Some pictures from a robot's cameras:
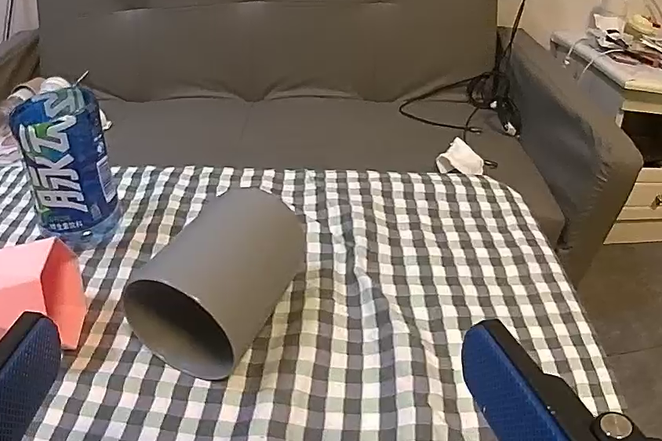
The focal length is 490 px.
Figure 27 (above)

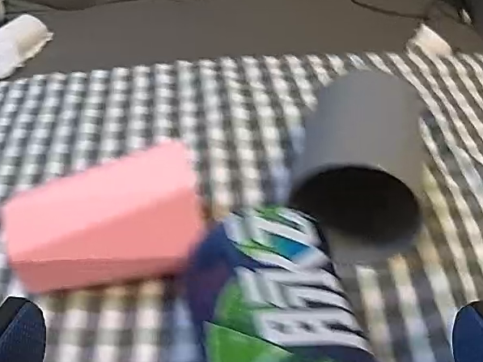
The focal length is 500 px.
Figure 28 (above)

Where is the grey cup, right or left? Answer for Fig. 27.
Left.

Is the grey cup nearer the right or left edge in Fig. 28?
Right.

